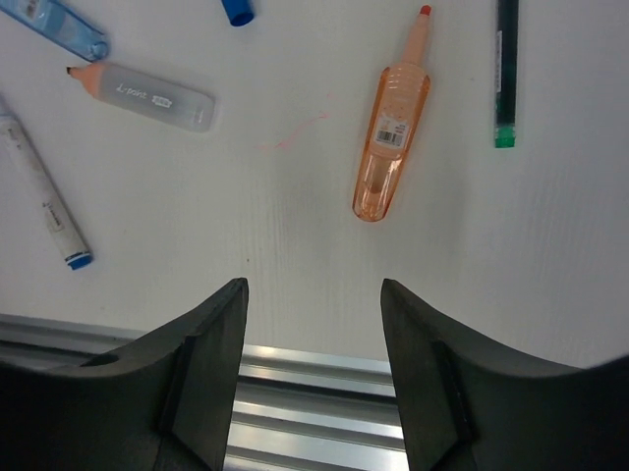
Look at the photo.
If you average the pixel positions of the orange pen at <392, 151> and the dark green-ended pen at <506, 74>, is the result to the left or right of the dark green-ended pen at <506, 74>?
Left.

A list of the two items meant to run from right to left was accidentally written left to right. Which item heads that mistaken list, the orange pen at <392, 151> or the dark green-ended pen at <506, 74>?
The orange pen.

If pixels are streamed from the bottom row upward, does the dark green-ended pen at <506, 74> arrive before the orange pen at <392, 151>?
No.

